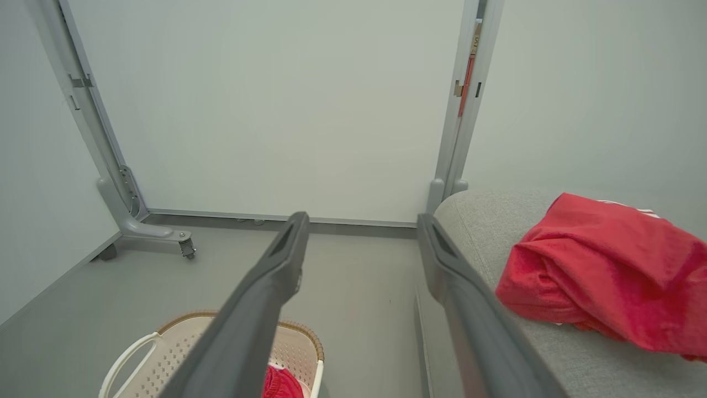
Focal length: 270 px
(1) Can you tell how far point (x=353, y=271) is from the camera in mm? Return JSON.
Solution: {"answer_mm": 781}
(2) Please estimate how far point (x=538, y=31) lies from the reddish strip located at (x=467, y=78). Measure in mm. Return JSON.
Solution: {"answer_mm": 175}
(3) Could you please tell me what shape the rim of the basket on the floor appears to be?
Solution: The rim of the basket looks rounded, like an oval.
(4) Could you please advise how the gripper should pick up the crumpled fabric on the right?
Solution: Pinch a raised fold and lift gently.
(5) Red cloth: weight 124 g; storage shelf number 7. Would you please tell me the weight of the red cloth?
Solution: 124 g
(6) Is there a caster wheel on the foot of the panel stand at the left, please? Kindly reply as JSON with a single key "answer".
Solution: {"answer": "yes"}
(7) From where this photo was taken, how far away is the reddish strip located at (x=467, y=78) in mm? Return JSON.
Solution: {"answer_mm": 662}
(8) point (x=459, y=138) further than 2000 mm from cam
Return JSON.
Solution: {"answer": false}
